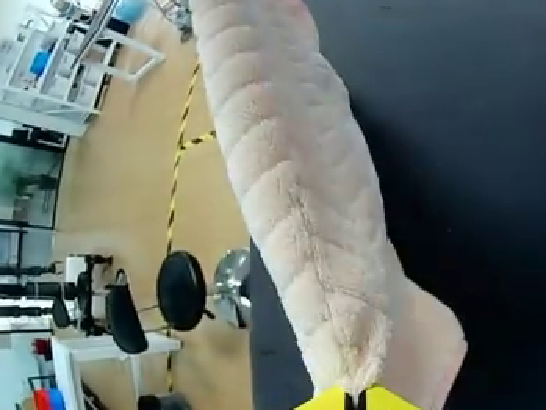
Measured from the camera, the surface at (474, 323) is 26 cm away.
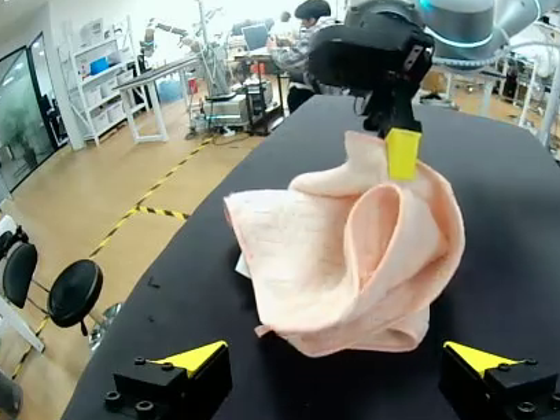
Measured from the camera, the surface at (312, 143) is 58 cm away.
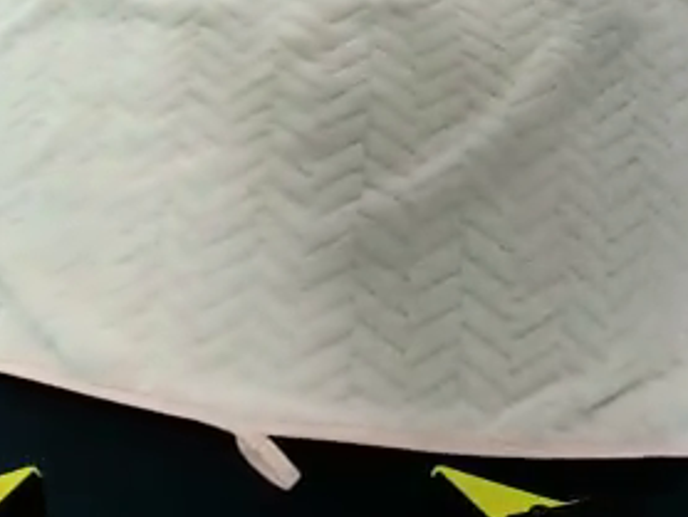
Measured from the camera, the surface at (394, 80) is 28 cm away.
